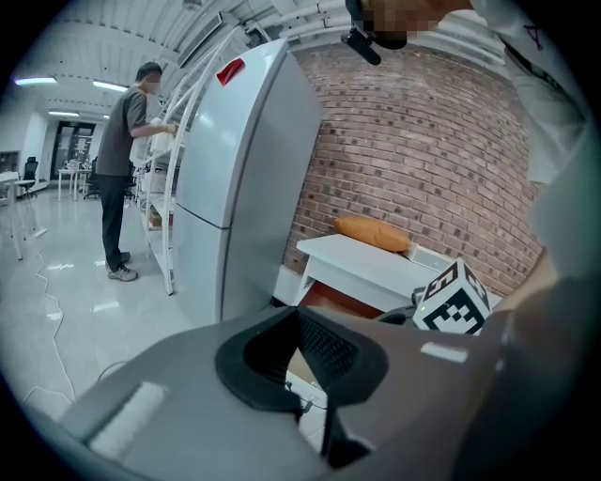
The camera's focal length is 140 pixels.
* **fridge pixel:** column 239, row 170
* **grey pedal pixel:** no grey pedal in view
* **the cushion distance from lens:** 623 mm
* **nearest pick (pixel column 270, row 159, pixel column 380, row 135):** pixel column 270, row 159
